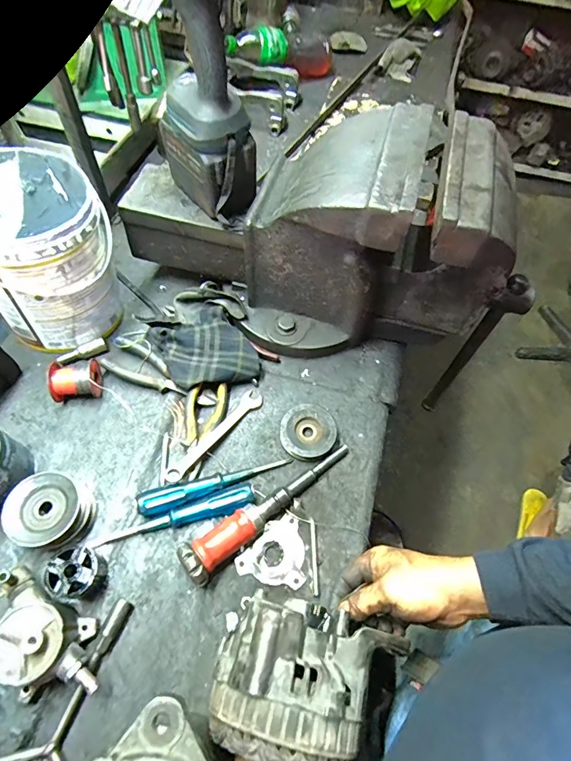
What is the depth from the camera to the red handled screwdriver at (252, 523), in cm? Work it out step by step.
Opposite edges: (193, 583), (344, 444)
Actual size across the view ≈ 25.2 cm
Apparent size = √((344 - 193)² + (583 - 444)²) = 205 px
Focal length ≈ 400 px
Depth = focal length · actual size / apparent size = 400 · 25.2 / 205 = 49.2 cm
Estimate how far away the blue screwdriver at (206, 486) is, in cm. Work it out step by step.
Opposite edges: (137, 509), (290, 458)
Actual size across the view ≈ 20.1 cm
Apparent size = √((290 - 137)² + (509 - 458)²) = 161 px
Depth = focal length · actual size / apparent size = 400 · 20.1 / 161 = 49.9 cm
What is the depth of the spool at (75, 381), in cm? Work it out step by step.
Opposite edges: (47, 381), (102, 381)
Actual size across the view ≈ 7.6 cm
Apparent size = 102 - 47 = 55 px
Depth = focal length · actual size / apparent size = 400 · 7.6 / 55 = 55.3 cm
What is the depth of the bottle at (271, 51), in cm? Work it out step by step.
Opposite edges: (225, 38), (331, 62)
Actual size across the view ≈ 25.3 cm
Apparent size = √((331 - 225)² + (62 - 38)²) = 109 px
Depth = focal length · actual size / apparent size = 400 · 25.3 / 109 = 92.8 cm
